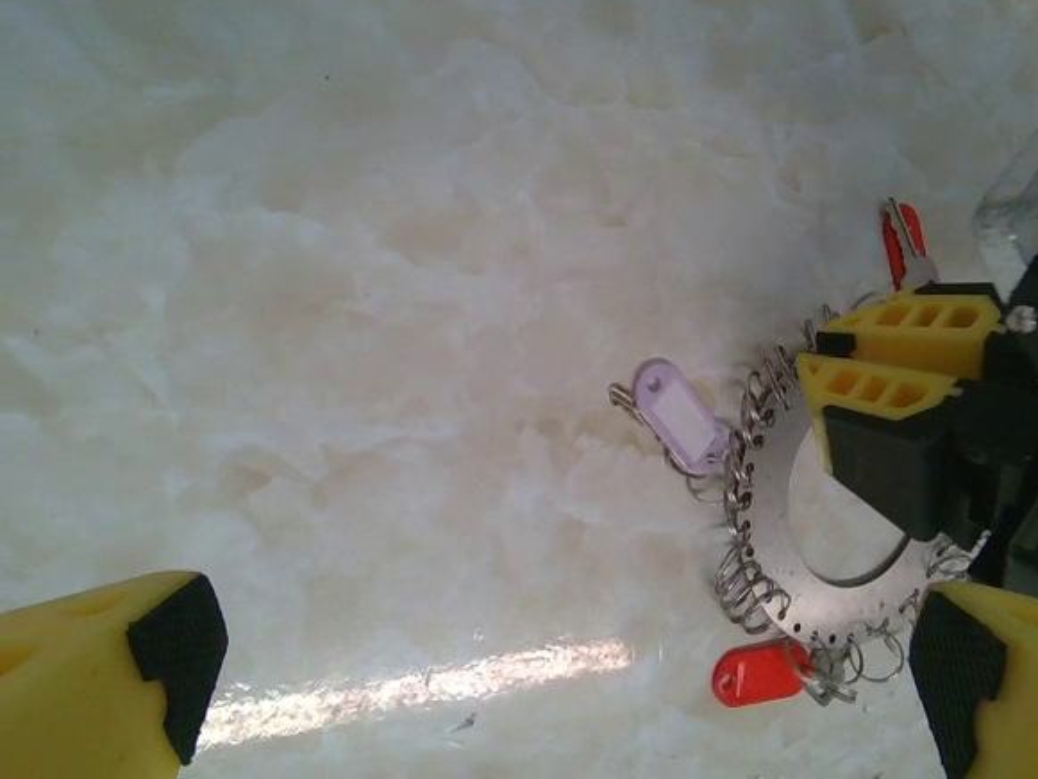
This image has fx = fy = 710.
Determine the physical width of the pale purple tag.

21 millimeters

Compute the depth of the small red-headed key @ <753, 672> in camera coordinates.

283 millimeters

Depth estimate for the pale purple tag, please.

262 millimeters

